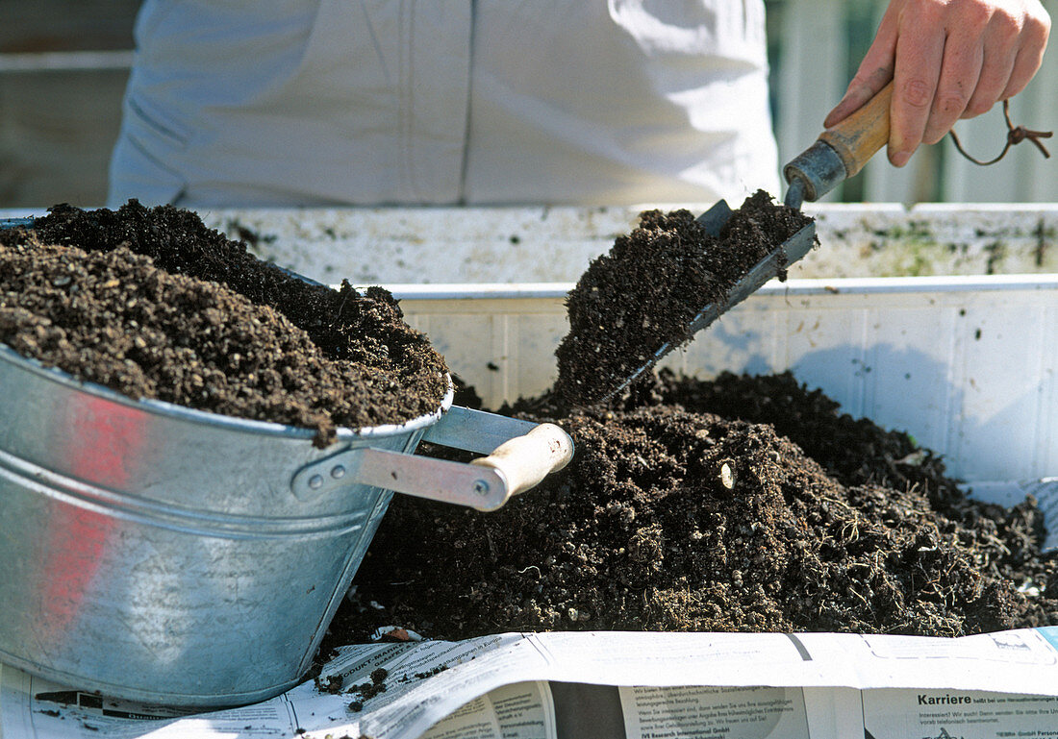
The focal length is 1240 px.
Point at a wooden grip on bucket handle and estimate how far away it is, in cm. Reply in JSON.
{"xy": [530, 456], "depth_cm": 53.4}
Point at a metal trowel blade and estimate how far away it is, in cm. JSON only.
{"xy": [740, 286], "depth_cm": 67.8}
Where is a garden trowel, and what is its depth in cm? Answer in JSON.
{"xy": [803, 187], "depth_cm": 70.3}
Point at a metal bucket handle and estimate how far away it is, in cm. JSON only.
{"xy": [443, 476], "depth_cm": 51.2}
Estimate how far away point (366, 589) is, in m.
0.66
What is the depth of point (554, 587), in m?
0.61
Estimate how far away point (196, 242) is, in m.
0.59
